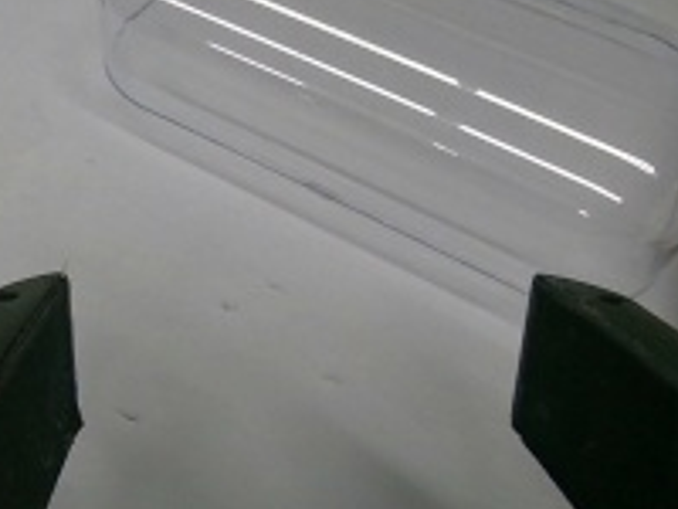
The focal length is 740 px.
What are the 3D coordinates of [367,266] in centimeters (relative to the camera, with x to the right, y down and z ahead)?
(0.5, 0.2, 14.5)

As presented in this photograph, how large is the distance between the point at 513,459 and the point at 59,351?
78mm

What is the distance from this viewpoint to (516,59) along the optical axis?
190 millimetres

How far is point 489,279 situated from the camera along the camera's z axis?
0.486 feet

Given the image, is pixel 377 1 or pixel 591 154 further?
pixel 377 1

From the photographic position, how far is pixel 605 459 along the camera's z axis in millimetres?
85

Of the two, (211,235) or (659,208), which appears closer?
(211,235)

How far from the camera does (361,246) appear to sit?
0.148 metres

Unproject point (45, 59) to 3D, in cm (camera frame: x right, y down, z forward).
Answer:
(-6.8, -4.5, 16.5)

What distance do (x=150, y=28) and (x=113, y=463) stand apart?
0.358ft

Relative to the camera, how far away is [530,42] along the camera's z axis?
19.5 centimetres

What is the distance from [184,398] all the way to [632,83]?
0.134m

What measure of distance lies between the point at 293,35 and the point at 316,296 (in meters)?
0.076

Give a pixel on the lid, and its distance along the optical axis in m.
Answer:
(432, 79), 0.181 m

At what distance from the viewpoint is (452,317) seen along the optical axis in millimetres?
141

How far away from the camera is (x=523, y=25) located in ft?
0.651

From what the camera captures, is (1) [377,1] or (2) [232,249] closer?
(2) [232,249]

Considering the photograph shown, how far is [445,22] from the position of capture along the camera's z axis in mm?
195
